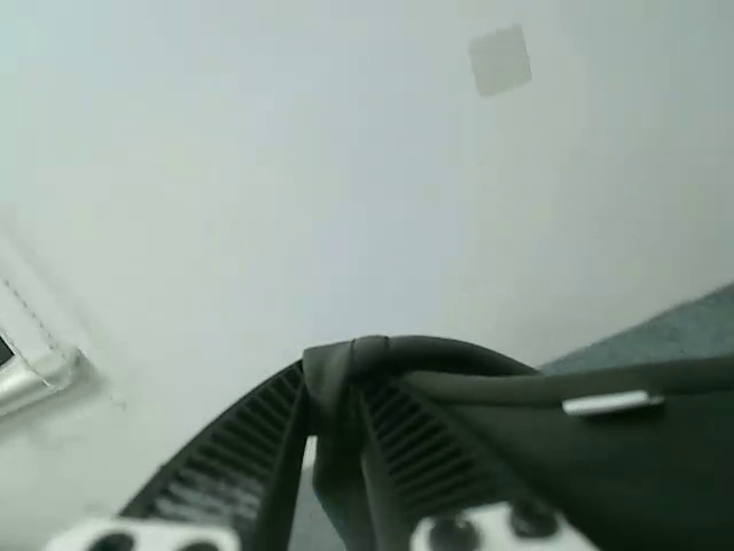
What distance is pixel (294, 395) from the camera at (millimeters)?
Around 116 millimeters.
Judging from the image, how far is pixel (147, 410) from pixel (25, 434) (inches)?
5.6 inches or so.
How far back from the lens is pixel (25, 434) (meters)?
Its depth is about 0.608 meters.
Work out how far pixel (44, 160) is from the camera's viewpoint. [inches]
20.3 inches, roughly.
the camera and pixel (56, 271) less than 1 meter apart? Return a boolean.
true
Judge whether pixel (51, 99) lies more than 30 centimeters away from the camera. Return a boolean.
true
